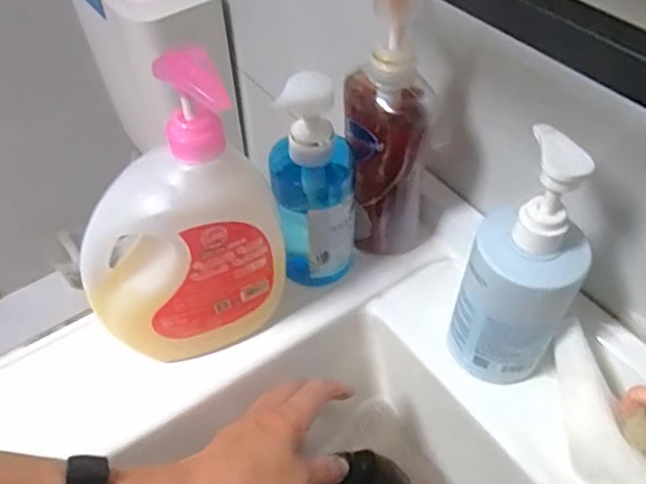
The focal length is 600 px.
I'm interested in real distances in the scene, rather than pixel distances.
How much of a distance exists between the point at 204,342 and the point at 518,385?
0.251m

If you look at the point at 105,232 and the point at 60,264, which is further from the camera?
the point at 60,264

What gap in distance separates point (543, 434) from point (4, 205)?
1379 millimetres

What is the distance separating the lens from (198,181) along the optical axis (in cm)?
36.6

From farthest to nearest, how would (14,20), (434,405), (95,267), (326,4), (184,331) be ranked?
(14,20) > (326,4) > (434,405) > (184,331) > (95,267)

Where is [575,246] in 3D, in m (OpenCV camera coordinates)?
(0.165, 0.003, 0.395)

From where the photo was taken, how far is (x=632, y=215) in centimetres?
41.8

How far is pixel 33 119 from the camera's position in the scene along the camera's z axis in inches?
51.76

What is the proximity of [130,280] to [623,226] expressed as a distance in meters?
0.349

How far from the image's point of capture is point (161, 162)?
377 mm

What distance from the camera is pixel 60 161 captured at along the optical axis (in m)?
1.402

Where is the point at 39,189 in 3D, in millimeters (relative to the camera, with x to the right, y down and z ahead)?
(-693, -128, 1435)

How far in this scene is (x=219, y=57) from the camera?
84.8 cm

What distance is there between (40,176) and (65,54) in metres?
0.363

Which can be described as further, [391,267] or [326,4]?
[326,4]

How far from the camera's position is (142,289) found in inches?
16.51

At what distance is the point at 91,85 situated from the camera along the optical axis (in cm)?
125.9

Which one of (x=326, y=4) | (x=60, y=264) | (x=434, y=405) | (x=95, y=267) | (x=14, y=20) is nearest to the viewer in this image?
(x=95, y=267)

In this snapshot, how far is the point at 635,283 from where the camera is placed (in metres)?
0.440

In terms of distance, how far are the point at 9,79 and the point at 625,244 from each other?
1.208 metres

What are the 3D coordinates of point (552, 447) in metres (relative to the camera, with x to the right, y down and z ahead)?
(0.165, 0.148, 0.433)

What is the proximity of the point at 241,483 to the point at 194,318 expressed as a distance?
13.5 cm

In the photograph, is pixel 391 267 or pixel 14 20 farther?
pixel 14 20
